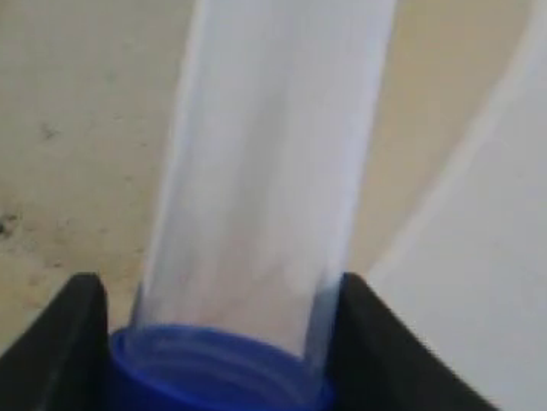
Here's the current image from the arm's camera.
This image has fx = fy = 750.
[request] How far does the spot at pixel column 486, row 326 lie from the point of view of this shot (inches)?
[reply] About 12.1 in.
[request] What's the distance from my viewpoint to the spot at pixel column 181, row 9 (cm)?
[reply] About 28.1 cm.
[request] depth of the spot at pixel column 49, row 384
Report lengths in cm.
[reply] About 8.4 cm.
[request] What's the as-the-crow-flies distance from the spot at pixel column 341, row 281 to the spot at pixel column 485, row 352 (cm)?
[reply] About 20.9 cm.
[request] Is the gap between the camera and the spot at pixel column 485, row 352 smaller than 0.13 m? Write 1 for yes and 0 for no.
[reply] 0
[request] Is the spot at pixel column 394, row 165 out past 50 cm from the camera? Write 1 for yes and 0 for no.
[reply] 0
